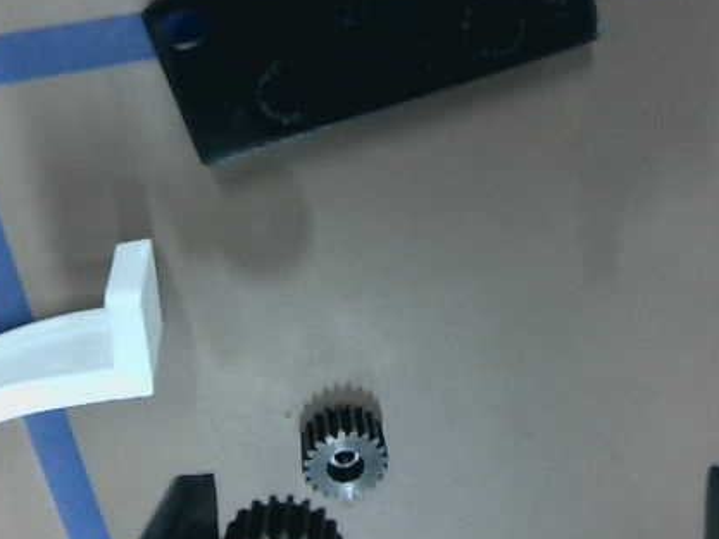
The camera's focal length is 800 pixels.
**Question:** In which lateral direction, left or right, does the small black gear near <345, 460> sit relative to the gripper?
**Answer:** left

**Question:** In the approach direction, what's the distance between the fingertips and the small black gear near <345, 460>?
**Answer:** 0.044 metres

